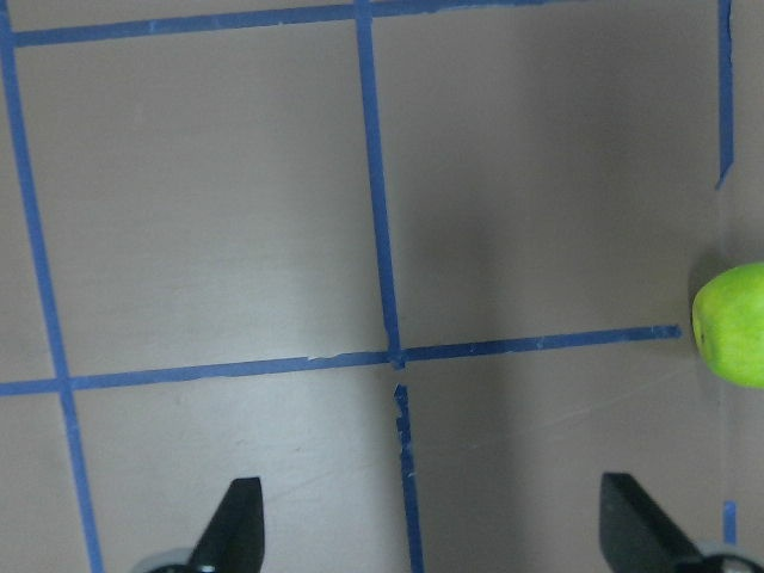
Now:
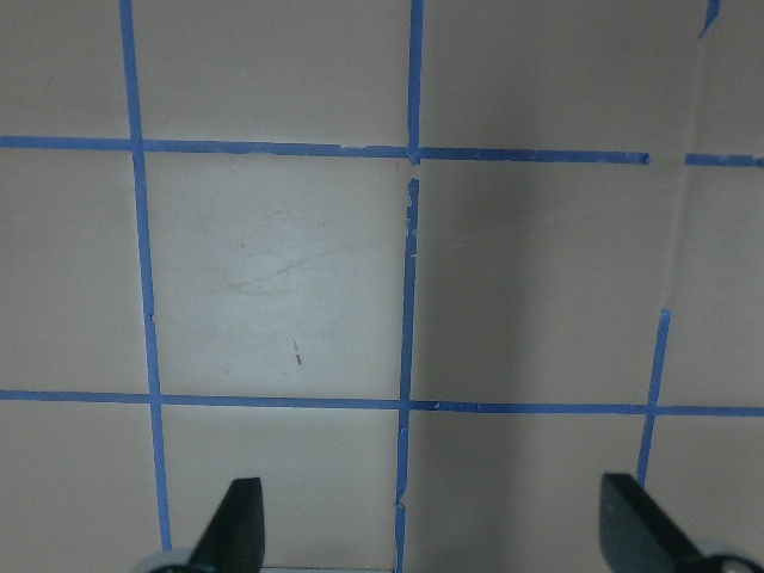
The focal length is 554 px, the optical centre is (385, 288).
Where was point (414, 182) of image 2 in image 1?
[401, 389]
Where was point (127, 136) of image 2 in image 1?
[51, 376]
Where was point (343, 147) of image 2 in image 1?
[310, 359]
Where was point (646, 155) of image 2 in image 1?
[675, 327]
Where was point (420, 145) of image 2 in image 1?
[403, 346]
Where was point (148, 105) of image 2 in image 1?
[74, 339]
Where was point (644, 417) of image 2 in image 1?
out of view
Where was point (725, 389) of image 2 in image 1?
out of view
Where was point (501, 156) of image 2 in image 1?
[502, 349]
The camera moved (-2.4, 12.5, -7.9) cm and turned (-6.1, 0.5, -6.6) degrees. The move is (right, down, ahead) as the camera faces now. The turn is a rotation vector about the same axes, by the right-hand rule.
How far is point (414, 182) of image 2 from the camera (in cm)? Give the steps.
In image 1: (401, 389)
Lens distortion: small
Without the rotation = (401, 389) rotated by (6.1, -0.5, 6.6) degrees = (388, 330)
Shift in y = 330 - 182 = 148 px
Pixels from centre = 330 - 288 = 42 px
Depth = (focal length * move down - pixels from centre * move ahead) / shift = (554 * 12.5 - 42 * (-7.9)) / 148 = (6925 - (-331.8)) / 148 = 7256.8 / 148 = 49.0 cm
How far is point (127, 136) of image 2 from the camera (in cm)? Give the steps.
In image 1: (51, 376)
Lens distortion: small
Without the rotation = (51, 376) rotated by (6.1, -0.5, 6.6) degrees = (42, 278)
Shift in y = 278 - 136 = 142 px
Pixels from centre = 278 - 288 = -10 px
Depth = (focal length * move down - pixels from centre * move ahead) / shift = (554 * 12.5 - (-10) * (-7.9)) / 142 = (6925 - 79) / 142 = 6846 / 142 = 48.2 cm
